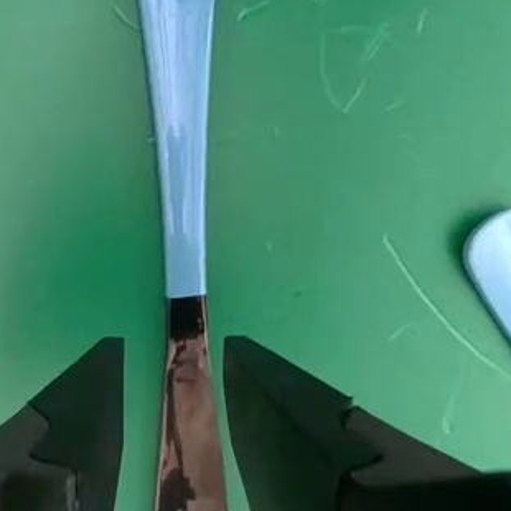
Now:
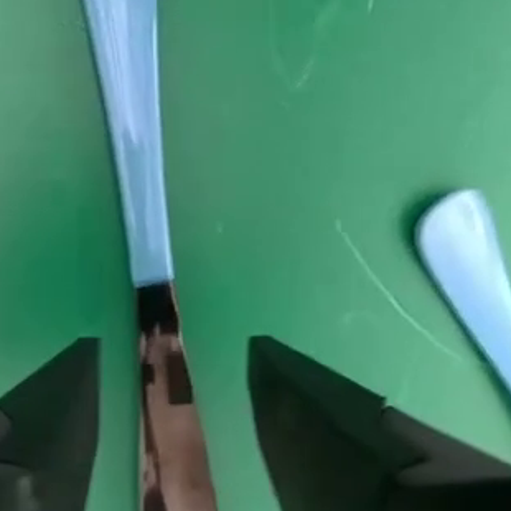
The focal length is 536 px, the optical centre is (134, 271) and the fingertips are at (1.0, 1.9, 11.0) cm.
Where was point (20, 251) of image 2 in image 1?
[58, 257]
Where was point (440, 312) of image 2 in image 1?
[489, 328]
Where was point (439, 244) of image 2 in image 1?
[487, 261]
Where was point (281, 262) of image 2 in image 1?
[326, 276]
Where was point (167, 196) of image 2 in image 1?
[207, 208]
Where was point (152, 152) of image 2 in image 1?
[194, 156]
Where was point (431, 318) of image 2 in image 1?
[478, 334]
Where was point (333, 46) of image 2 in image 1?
[382, 68]
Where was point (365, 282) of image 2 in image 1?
[412, 297]
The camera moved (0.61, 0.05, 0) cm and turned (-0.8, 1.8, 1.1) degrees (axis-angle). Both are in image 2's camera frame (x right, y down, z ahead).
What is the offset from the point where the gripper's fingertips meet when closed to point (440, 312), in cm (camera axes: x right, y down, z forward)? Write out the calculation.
Same point in image 1: (489, 328)
Lens distortion: small
With the camera's turn undone = (489, 328) rotated by (0.8, -1.8, -1.1) degrees = (466, 313)
Parallax in x = 466 − 440 = 26 px
Pixels from centre = 466 − 134 = 332 px
Depth = (focal length × move right − pixels from centre × move ahead) / parallax = (536 × 0.61 − 332 × 0) / 26 = (326.96 − 0) / 26 = 326.96 / 26 = 12.6 cm
Right of the camera = (x − centre x) × depth / focal length = (440 − 134) × 12.6 / 536 = 7.2 cm
Down from the camera = (y − centre y) × depth / focal length = (312 − 271) × 12.6 / 536 = 1.0 cm
Offset = (right, down, depth) − fingertips = (7.2, 1.0, 12.6) − (1.0, 1.9, 11.0) = (6.2, -0.9, 1.6) cm
Would the fingertips close on that exact spot? no
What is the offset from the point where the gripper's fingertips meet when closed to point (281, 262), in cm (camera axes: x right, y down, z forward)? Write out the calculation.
Same point in image 1: (326, 276)
Lens distortion: small
With the camera's turn undone = (326, 276) rotated by (0.8, -1.8, -1.1) degrees = (307, 265)
Parallax in x = 307 − 281 = 26 px
Pixels from centre = 307 − 134 = 173 px
Depth = (focal length × move right − pixels from centre × move ahead) / parallax = (536 × 0.61 − 173 × 0) / 26 = (326.96 − 0) / 26 = 326.96 / 26 = 12.6 cm
Right of the camera = (x − centre x) × depth / focal length = (281 − 134) × 12.6 / 536 = 3.5 cm
Down from the camera = (y − centre y) × depth / focal length = (262 − 271) × 12.6 / 536 = -0.2 cm
Offset = (right, down, depth) − fingertips = (3.5, -0.2, 12.6) − (1.0, 1.9, 11.0) = (2.5, -2.1, 1.6) cm
Would the fingertips close on that exact spot? no
